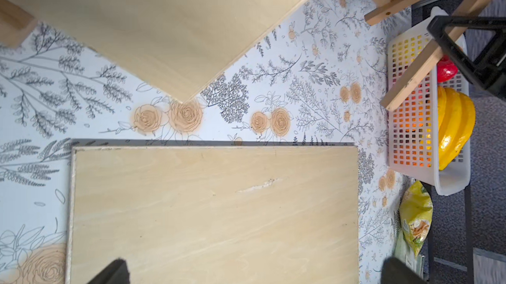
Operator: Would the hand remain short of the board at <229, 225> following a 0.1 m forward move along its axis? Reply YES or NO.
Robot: YES.
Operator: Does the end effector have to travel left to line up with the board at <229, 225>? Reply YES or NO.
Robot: YES.
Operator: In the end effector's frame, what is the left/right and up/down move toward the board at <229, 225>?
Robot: Left 0.028 m, then down 0.158 m.
